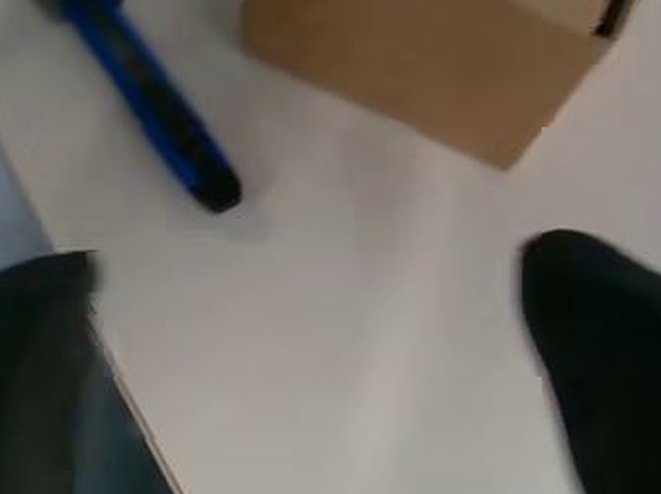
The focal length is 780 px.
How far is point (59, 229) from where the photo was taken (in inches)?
8.90

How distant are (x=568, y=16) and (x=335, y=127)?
3.19 inches

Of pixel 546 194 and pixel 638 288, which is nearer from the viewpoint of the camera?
pixel 638 288

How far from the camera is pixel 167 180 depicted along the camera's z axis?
0.771 feet

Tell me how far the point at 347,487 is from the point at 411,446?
2.1 cm

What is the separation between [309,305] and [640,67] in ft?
0.490

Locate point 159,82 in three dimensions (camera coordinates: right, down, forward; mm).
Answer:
(-54, -52, 240)

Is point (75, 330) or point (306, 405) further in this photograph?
point (306, 405)

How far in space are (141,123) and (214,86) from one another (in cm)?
2.9

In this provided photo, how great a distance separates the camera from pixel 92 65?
9.85 inches

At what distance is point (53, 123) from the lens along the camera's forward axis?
9.42 inches

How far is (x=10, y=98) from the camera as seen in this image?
0.794 feet

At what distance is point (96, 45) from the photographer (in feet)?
0.801

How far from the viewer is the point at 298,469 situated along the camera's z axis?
0.205 metres

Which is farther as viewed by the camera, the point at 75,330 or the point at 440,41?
the point at 440,41

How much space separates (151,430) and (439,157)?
0.123 m

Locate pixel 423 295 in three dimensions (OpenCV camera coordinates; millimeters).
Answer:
(27, 14, 229)

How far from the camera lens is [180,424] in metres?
0.207

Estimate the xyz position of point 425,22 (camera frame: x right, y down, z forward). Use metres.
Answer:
(0.027, -0.064, 0.219)

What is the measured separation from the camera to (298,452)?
207mm

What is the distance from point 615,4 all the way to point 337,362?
126mm
